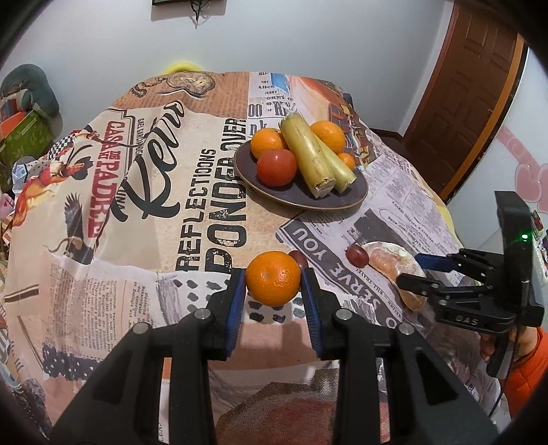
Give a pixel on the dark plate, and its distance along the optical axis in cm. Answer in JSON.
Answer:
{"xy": [301, 195], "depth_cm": 26.4}

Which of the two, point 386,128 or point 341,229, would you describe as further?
point 386,128

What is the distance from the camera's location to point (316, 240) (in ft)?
0.755

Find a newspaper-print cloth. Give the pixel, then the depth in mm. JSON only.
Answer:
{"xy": [171, 192], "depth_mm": 235}

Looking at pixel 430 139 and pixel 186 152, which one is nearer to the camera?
pixel 186 152

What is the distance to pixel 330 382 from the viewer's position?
12.7 centimetres

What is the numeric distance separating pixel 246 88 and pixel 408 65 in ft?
5.986

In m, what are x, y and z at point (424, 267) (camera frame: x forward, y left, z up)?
(0.206, -0.183, -0.057)

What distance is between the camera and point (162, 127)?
28.1 cm

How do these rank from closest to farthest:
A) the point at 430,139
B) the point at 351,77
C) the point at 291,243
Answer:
the point at 291,243 → the point at 351,77 → the point at 430,139

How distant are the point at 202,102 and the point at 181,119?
0.323 ft

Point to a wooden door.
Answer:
[469, 86]

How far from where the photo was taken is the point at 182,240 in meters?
0.199

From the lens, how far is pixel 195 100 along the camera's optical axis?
388 millimetres

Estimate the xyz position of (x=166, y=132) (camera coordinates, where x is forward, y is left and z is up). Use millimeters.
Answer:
(287, 174, 142)

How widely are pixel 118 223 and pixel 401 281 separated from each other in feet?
1.010

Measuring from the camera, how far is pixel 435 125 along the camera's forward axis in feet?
4.659

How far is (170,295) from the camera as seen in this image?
160 millimetres

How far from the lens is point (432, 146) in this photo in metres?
1.533

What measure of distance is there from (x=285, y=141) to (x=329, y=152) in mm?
62

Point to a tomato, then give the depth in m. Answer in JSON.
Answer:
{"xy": [276, 167], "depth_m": 0.240}
